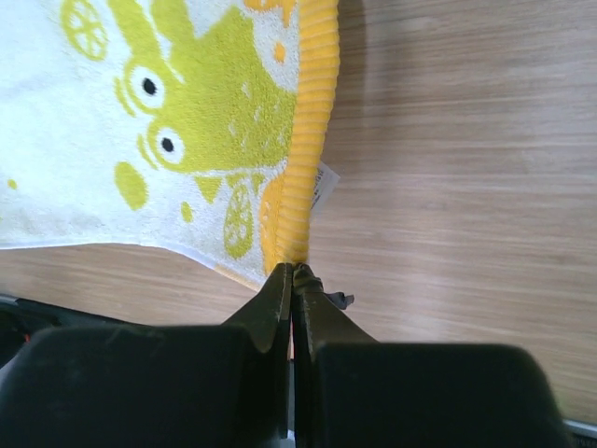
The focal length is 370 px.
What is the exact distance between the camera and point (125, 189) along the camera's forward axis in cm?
26.5

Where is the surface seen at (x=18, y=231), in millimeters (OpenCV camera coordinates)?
(-262, 7, 336)

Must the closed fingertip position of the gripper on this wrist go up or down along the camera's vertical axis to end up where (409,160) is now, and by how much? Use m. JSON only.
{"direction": "up", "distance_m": 0.050}

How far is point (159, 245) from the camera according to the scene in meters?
0.276

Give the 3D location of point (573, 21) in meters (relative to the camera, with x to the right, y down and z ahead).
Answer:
(0.101, -0.074, 0.133)

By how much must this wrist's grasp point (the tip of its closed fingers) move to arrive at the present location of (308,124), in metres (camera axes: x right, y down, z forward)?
(0.006, -0.060, 0.007)

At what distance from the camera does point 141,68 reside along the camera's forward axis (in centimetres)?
20.8

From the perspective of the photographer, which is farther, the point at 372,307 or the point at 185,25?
the point at 372,307

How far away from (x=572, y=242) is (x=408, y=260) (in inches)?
3.16

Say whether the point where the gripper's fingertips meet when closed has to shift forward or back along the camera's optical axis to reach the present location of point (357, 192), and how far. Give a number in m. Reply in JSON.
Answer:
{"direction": "forward", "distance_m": 0.054}

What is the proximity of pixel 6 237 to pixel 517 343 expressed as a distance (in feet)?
1.428

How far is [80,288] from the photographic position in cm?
38.4

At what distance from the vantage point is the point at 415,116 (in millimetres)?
171

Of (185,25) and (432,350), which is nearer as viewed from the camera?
(432,350)

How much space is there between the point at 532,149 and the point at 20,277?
513 mm

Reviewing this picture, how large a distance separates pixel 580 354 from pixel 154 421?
254 millimetres

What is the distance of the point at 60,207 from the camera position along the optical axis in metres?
0.306

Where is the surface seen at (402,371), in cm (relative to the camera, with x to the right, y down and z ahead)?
(0.9, 1.3, 3.2)

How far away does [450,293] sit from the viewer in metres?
0.217

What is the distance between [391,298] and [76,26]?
0.251 m

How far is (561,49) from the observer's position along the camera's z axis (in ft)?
0.454

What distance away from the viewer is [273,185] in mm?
202

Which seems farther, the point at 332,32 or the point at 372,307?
the point at 372,307

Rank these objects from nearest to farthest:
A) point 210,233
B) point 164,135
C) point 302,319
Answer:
point 302,319
point 164,135
point 210,233

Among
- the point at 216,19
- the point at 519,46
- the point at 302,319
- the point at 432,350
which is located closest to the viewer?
the point at 432,350

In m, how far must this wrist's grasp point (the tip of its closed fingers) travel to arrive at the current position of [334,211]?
0.075

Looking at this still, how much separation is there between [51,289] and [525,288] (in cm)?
45.8
